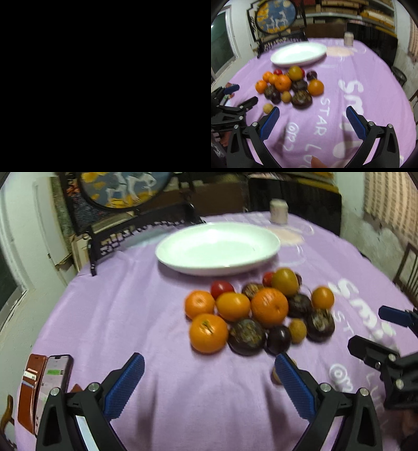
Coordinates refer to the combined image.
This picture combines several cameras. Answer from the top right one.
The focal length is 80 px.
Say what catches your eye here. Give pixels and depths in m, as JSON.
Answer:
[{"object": "empty white plate", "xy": [299, 55], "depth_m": 0.355}]

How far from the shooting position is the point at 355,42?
50.4 centimetres

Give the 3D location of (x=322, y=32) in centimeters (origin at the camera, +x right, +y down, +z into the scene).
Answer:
(13.2, -76.9, 100.4)

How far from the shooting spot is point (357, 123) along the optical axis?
7.2 centimetres

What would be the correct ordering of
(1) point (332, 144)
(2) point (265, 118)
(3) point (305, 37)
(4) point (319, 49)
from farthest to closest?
1. (3) point (305, 37)
2. (4) point (319, 49)
3. (1) point (332, 144)
4. (2) point (265, 118)

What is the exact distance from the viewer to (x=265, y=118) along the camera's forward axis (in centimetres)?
7.4

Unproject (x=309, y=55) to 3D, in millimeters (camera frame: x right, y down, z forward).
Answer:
(-15, -130, 339)

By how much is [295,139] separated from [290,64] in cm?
21.2

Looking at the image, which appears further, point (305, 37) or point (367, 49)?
point (305, 37)

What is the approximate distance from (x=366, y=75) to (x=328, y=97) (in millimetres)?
160

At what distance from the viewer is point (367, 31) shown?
1.570 metres

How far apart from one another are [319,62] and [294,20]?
16.12 inches

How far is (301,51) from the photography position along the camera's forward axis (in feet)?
1.256

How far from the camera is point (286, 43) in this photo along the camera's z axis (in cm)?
52.5

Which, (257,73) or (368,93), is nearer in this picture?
(368,93)

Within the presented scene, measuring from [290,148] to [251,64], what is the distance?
54.1 centimetres

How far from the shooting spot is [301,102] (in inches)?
6.07

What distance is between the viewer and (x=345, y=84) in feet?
0.666
